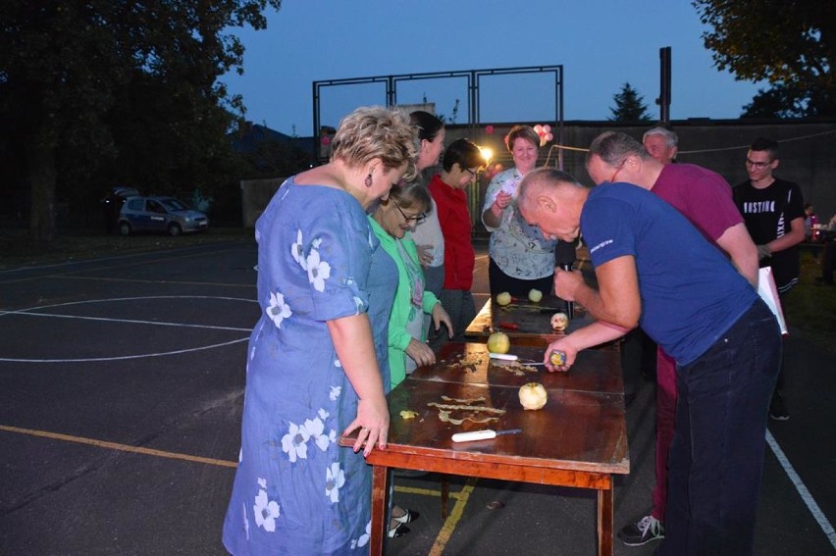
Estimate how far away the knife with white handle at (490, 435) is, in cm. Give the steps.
Edges: (451, 439), (521, 431)
Real size: about 22.1 cm
Size in the image = sqrt((521 - 451)^2 + (439 - 431)^2) = 70 px
Focal length: about 700 px
Distance from the camera = focal length * real size / size in the image = 700 * 22.1 / 70 = 221.0 cm
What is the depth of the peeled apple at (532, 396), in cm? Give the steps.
Edges: (518, 396), (547, 396)
Real size: about 10.4 cm
Size in the image = 547 - 518 = 29 px
Distance from the camera = focal length * real size / size in the image = 700 * 10.4 / 29 = 251.0 cm
